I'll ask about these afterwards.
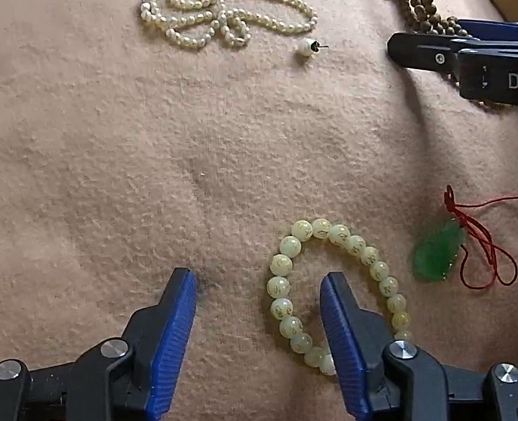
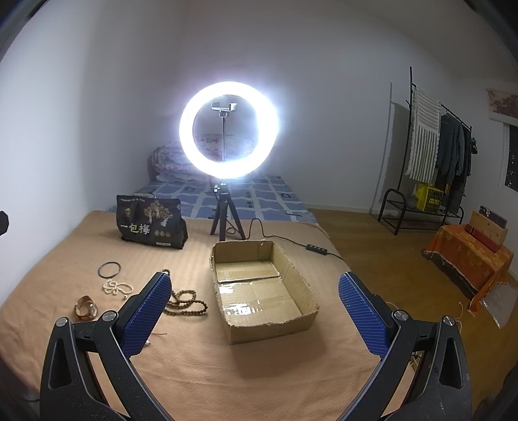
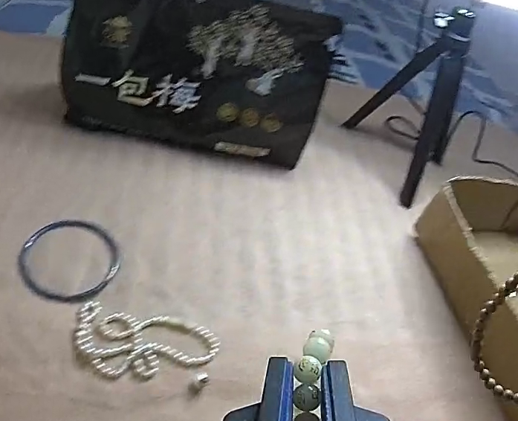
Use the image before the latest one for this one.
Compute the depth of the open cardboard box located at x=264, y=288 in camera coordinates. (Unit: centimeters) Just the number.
43.7
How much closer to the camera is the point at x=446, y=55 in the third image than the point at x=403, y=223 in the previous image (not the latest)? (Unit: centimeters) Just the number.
135.8
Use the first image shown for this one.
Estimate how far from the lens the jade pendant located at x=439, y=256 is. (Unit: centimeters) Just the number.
14.0
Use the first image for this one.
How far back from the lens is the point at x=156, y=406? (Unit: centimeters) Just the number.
6.7
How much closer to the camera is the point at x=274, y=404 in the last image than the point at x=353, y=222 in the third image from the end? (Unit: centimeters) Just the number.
4.6
